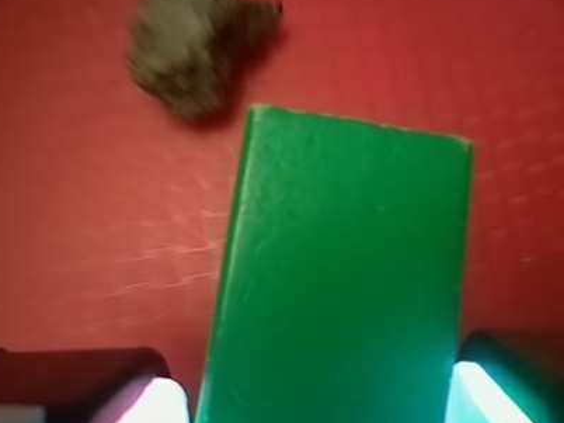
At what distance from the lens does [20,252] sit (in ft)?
0.435

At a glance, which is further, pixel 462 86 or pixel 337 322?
pixel 462 86

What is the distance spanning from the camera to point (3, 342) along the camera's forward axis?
0.131 m

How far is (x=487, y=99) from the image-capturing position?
0.137 meters

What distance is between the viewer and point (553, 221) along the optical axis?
133 mm

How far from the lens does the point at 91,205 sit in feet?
0.438

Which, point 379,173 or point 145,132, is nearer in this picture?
point 379,173

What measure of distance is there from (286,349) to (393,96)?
0.091 m

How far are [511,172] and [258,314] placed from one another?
0.099 meters

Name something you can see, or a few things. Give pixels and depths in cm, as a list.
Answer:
- green block [340, 330]: 7.3 cm

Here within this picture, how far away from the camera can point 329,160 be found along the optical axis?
0.075 metres

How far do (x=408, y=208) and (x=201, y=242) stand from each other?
2.86 inches

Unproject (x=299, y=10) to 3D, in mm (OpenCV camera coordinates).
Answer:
(5, -60, 138)

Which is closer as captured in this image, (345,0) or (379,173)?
(379,173)

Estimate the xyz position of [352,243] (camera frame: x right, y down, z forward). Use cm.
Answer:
(1.1, 0.5, 7.4)

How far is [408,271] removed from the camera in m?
0.074

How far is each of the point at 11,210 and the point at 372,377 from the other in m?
0.114

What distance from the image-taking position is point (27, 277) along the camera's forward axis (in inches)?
5.19
